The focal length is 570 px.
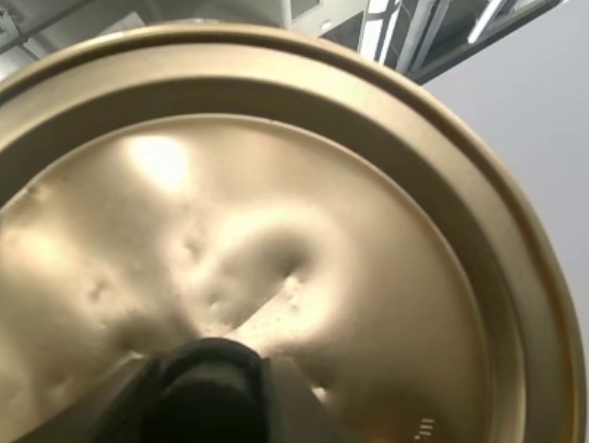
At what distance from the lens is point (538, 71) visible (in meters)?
0.583

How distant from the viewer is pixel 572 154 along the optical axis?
0.555m

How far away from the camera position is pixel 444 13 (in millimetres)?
3880

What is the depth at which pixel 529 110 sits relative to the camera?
57.7 centimetres

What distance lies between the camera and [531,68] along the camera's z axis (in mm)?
586

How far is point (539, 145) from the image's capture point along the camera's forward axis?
567 millimetres

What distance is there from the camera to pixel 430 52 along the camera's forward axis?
4154 mm

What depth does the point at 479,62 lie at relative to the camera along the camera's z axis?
606 millimetres
